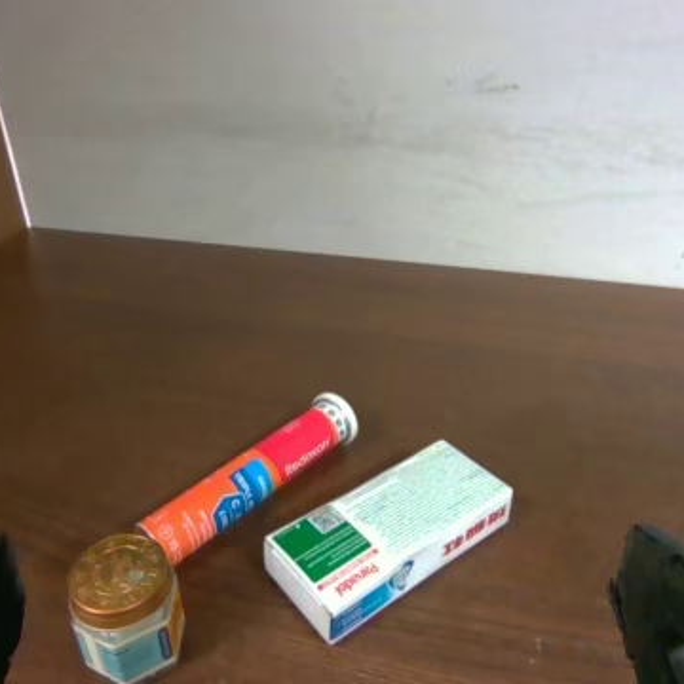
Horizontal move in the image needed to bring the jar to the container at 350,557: right.
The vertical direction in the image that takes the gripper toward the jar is down.
